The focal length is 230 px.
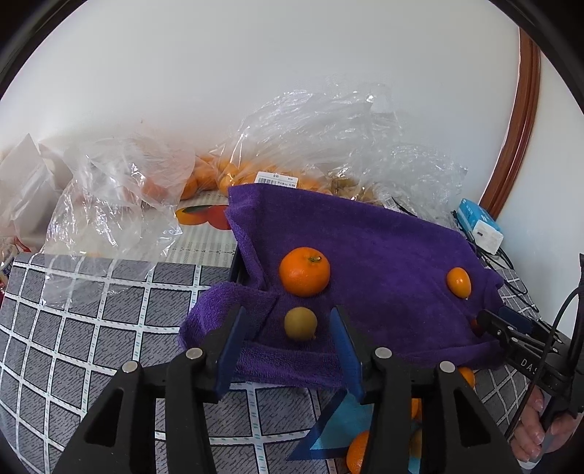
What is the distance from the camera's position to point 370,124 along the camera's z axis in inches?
12.39

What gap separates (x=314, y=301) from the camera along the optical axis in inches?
7.27

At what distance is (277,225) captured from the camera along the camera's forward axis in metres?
0.25

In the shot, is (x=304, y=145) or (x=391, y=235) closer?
(x=391, y=235)

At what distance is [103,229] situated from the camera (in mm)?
169

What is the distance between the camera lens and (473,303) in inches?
8.67

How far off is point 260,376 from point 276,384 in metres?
0.02

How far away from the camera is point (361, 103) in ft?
0.75

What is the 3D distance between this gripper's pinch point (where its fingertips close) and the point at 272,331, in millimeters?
38

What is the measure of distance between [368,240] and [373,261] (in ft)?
0.14

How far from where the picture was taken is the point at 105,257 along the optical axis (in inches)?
6.28

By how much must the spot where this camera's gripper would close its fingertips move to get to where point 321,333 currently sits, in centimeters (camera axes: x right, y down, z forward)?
(2.5, 2.7, 3.2)

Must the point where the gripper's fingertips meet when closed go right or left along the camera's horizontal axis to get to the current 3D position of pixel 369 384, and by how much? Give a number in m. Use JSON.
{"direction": "right", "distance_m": 0.026}

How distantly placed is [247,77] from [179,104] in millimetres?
118

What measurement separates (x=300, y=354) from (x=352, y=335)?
0.04 m

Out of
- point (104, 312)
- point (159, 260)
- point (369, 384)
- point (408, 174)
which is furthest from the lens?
point (408, 174)

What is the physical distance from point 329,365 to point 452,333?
163mm

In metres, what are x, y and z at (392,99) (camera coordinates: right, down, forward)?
(0.189, -0.280, 0.307)

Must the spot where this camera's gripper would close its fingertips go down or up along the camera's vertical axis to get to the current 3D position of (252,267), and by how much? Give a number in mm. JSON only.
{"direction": "up", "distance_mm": 24}

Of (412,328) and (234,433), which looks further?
(412,328)

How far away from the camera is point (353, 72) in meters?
0.27

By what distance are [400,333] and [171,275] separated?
20.7cm

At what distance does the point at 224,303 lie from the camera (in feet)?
0.43

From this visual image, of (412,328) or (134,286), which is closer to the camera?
(134,286)

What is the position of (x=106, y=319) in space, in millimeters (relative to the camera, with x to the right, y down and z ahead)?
(-145, 53, 129)

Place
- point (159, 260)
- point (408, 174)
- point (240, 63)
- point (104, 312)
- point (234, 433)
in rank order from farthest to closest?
point (408, 174) > point (240, 63) > point (159, 260) > point (104, 312) > point (234, 433)

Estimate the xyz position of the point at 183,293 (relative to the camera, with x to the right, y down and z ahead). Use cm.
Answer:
(-8.5, 3.3, 16.6)
